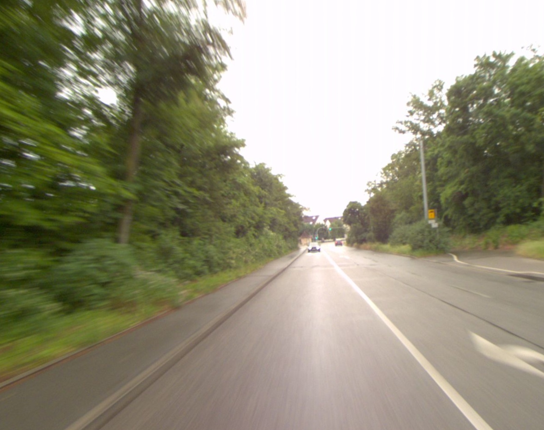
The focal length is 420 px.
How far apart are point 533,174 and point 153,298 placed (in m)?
33.3

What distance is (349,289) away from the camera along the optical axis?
532 inches

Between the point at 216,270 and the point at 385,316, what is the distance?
465 inches

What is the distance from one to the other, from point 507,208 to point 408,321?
98.0 feet

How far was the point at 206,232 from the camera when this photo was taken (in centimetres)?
1855

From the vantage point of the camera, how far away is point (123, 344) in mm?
7062

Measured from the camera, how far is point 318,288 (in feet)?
48.1

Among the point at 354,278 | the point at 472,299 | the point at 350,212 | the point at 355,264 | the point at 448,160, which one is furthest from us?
the point at 350,212

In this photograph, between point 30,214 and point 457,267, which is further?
point 457,267

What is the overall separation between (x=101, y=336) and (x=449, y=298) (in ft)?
27.0

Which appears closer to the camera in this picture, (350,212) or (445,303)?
(445,303)

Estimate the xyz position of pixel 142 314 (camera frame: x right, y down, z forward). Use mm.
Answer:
(-2676, 2126, 9096)

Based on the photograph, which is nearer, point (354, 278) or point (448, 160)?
point (354, 278)

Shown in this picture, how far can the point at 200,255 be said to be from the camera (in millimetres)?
17941

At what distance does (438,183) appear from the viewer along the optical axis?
4453 cm

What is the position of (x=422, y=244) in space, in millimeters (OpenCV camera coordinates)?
(11180, 2183, 29635)

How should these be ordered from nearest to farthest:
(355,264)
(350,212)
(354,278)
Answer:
(354,278), (355,264), (350,212)

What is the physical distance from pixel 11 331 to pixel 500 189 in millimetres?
35193

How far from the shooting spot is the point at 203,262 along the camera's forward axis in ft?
60.4

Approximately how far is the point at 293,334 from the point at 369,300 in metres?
4.09

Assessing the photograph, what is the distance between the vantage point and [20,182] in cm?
933

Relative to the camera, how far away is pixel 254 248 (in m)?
29.3

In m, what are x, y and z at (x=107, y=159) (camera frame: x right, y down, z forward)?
(-4.47, -1.49, 12.41)
